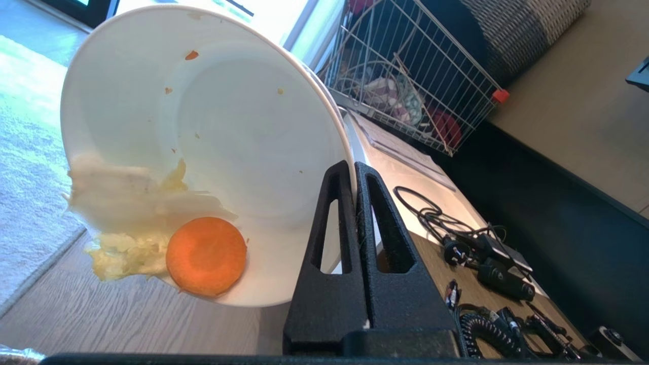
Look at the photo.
Q1. Can you tell how far pixel (448, 270) is from the camera?
A1. 0.431 m

Q2. Pixel (47, 288) or the orange carrot slice near (206, 256): which one is farther away from the camera?
A2. Pixel (47, 288)

Q3. For this image, determine the depth of pixel (142, 21).
A3. 0.115 m

Q4. Range to pixel (165, 135)?
A4. 0.159 m

